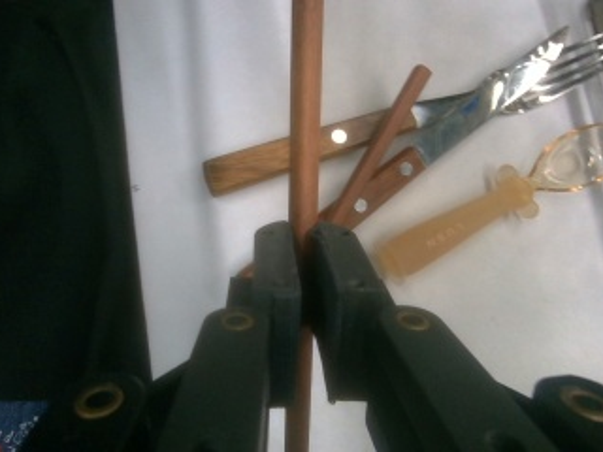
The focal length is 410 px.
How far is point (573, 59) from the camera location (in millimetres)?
224

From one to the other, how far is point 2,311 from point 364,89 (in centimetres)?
20.7

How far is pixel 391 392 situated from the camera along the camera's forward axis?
0.209 feet

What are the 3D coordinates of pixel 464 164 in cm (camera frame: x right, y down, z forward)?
(7.8, -3.0, 20.6)

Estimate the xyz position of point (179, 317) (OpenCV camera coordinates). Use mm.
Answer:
(-52, 39, 172)

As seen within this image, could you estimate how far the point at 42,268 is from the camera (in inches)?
7.73

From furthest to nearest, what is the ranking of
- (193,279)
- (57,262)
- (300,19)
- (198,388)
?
(57,262) > (193,279) > (300,19) > (198,388)

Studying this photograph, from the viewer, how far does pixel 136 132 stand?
0.180m

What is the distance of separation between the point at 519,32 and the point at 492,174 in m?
0.080

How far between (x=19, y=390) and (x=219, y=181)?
0.141 metres

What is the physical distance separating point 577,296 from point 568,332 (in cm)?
1.8

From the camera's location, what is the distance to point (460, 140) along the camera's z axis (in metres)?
0.199

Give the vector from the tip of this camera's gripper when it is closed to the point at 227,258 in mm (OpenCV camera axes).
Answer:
(-32, 8, 66)

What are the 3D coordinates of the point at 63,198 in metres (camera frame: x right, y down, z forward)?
(-0.126, -0.015, 0.206)

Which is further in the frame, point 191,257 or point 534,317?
point 534,317

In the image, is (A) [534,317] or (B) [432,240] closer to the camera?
(B) [432,240]

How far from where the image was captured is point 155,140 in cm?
18.1

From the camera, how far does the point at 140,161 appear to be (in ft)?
0.586

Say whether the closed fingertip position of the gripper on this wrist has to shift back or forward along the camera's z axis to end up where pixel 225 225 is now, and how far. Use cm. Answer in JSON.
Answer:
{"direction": "forward", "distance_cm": 6.8}

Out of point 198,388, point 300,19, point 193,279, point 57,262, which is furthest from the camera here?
point 57,262

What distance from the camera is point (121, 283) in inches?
8.18

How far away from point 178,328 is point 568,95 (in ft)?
0.742

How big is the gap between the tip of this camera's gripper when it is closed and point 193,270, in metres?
0.079

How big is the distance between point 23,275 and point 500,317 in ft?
0.756

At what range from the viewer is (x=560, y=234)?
21.0cm

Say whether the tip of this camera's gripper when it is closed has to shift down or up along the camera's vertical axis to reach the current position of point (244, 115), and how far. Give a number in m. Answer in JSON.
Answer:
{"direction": "up", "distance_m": 0.058}
